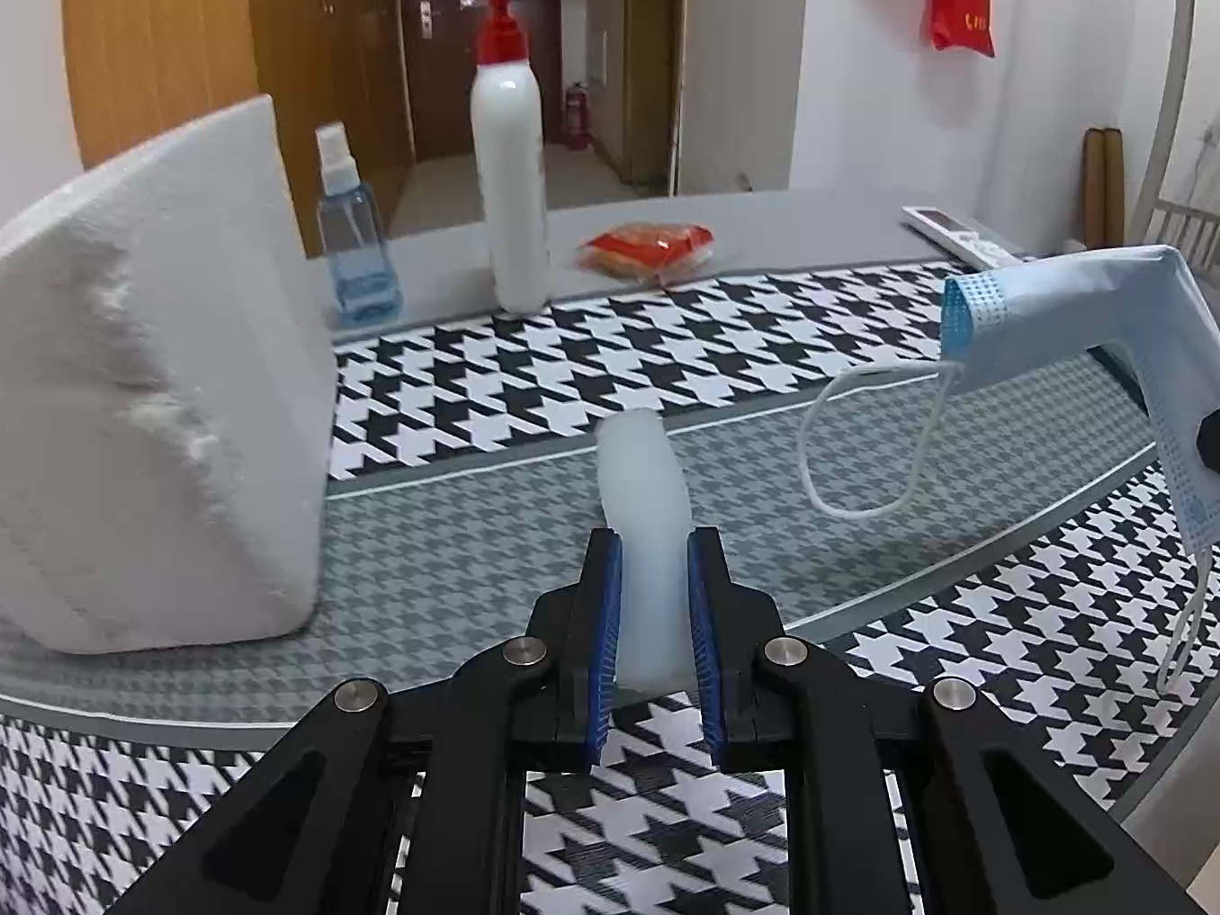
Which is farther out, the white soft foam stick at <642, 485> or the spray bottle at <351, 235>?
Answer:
The spray bottle
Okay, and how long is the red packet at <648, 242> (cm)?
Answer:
8.9 cm
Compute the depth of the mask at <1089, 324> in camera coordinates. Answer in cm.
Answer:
12.8 cm
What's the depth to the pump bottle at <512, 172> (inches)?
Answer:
10.5 in
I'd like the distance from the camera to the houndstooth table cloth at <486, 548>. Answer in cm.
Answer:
19.7 cm
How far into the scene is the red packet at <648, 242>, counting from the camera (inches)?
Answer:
13.8 in
